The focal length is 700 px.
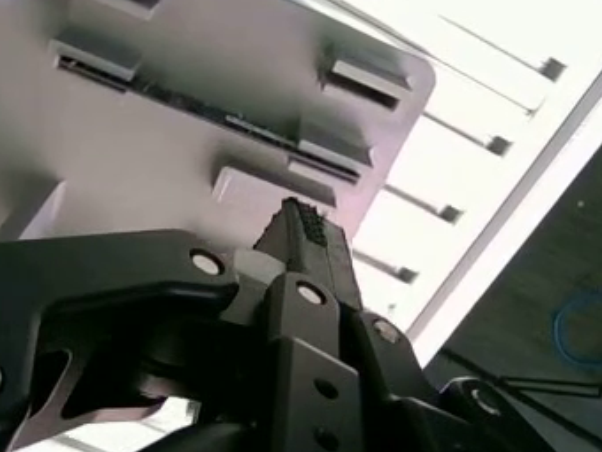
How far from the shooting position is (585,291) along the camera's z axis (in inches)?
52.55

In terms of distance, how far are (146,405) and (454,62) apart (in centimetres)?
25.0

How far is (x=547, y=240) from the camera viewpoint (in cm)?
128.1

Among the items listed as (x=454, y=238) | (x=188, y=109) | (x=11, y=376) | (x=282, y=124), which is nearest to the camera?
(x=11, y=376)

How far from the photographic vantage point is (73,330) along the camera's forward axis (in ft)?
0.31

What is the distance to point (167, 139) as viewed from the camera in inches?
12.81

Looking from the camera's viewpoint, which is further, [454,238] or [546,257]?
[546,257]

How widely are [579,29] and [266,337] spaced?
0.26 m

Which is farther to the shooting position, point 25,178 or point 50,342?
point 25,178

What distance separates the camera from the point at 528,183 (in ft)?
1.14

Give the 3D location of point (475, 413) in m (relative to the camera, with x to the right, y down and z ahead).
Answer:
(0.029, 0.032, 0.119)

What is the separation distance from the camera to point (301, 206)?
17.2 cm

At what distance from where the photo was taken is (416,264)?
36.6 cm

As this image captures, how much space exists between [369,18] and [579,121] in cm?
10.9

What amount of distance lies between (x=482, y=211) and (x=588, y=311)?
1114 mm

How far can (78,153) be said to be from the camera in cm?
32.8

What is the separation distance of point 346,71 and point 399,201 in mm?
82

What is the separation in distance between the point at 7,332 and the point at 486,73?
0.28 m

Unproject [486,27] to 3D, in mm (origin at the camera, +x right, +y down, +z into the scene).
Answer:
(79, -84, 315)

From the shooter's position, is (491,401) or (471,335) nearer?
(491,401)

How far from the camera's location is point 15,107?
0.32 meters

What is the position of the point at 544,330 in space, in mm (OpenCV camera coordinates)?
(468, 203, 1373)

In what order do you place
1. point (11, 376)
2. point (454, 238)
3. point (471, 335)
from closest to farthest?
point (11, 376)
point (454, 238)
point (471, 335)
